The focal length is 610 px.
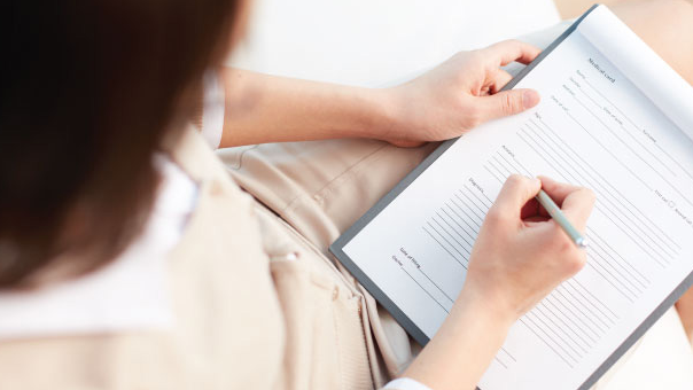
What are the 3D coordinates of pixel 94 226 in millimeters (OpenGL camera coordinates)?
(-125, -16, -303)

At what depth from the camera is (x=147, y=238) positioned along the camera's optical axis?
0.37m

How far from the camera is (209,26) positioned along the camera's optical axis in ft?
0.92

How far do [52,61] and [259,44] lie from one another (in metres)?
0.61

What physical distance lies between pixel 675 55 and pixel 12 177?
2.37 feet

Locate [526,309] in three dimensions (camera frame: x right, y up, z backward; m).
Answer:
(0.17, -0.11, -0.59)

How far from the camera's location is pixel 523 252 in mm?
567

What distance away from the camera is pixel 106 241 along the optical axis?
0.32 meters

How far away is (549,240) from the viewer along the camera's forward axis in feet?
1.84

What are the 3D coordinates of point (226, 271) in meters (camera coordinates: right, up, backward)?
(-0.08, -0.05, -0.43)

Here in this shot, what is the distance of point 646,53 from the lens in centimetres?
67

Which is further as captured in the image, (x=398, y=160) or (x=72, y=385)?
(x=398, y=160)

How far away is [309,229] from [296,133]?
0.11m

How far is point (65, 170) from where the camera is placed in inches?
10.7

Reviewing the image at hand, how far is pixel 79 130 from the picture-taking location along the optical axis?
27cm

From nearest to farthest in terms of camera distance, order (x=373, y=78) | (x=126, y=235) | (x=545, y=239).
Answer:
(x=126, y=235) < (x=545, y=239) < (x=373, y=78)

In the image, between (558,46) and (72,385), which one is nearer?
(72,385)

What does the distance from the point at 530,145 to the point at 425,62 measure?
0.82ft

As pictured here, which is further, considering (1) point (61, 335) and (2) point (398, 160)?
(2) point (398, 160)

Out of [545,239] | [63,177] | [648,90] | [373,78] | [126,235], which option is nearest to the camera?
[63,177]

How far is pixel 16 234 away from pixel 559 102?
566 millimetres

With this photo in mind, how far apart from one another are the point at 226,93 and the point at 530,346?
40 centimetres

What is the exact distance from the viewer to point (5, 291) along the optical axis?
320mm
